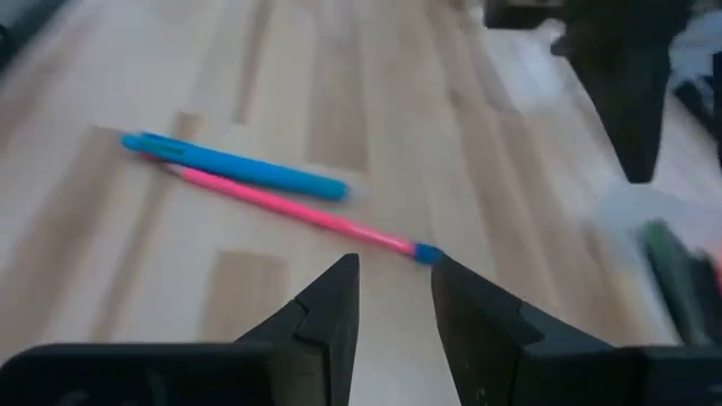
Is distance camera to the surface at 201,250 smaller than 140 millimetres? no
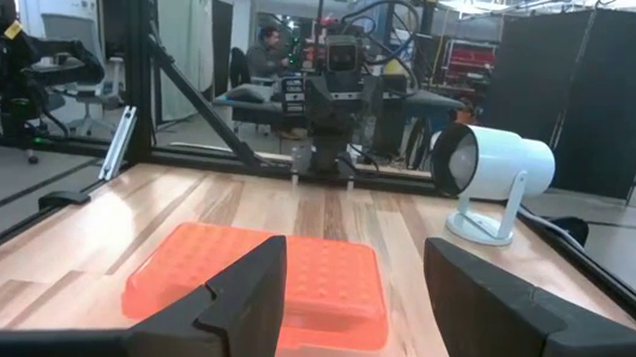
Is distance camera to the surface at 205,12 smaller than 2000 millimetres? no
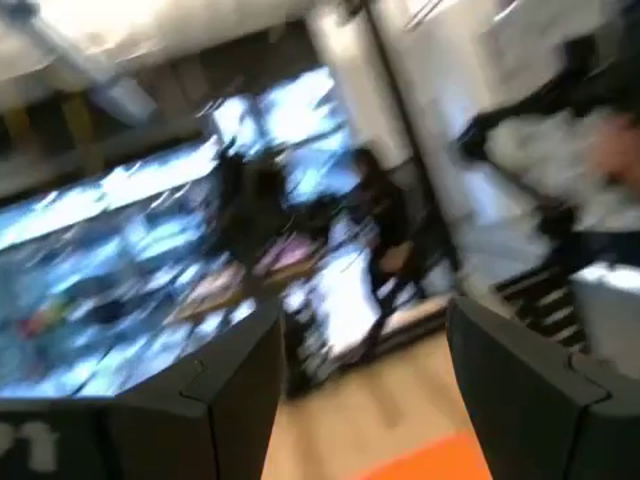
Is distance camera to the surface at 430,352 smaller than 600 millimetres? no
